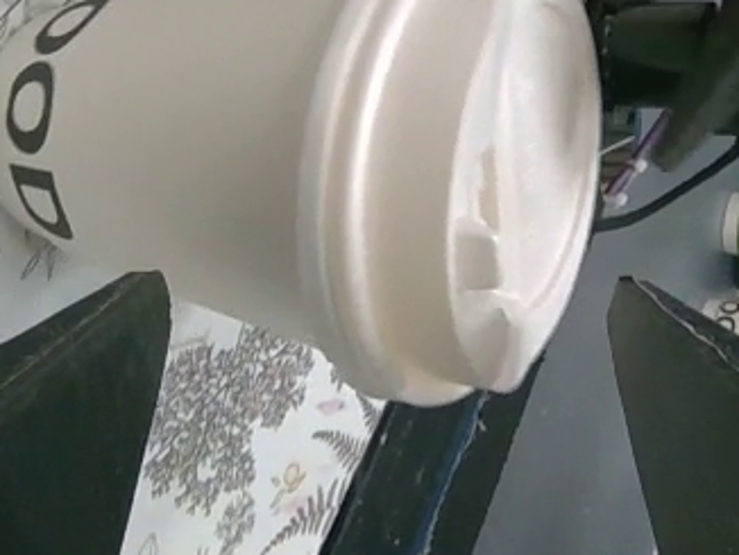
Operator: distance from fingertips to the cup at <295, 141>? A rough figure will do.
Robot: ~3 cm
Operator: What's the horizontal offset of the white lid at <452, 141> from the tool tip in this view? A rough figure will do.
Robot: right by 1 cm
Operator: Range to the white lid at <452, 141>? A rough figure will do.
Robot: ~13 cm
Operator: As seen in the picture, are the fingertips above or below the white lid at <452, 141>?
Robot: below
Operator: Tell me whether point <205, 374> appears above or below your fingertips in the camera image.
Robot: below
